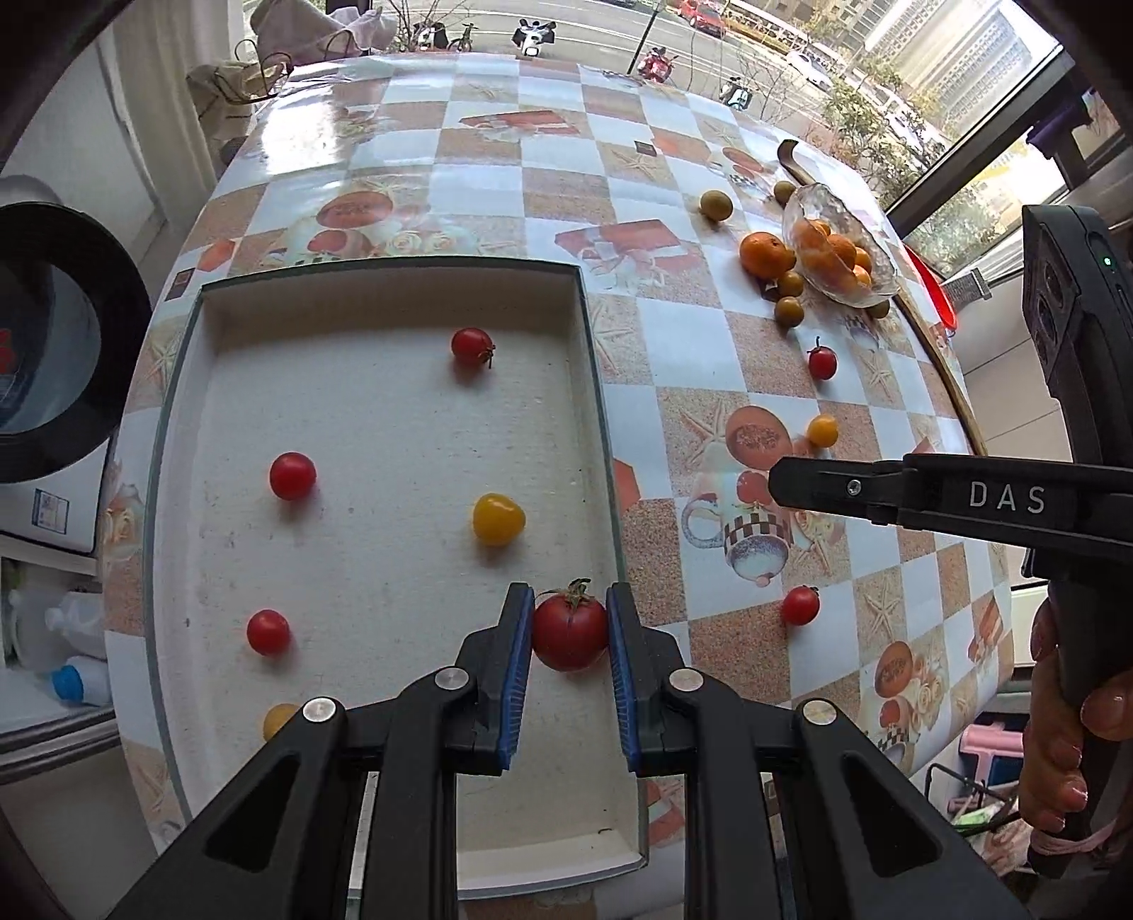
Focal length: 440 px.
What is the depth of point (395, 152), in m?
0.243
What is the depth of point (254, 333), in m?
0.184
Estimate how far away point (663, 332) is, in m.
0.249
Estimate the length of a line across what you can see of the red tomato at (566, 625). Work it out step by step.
True size ≈ 2.2 cm
Opposite edges: (550, 593), (588, 667)
Size in pixels = √((588 − 550)² + (667 − 593)²) = 83 px
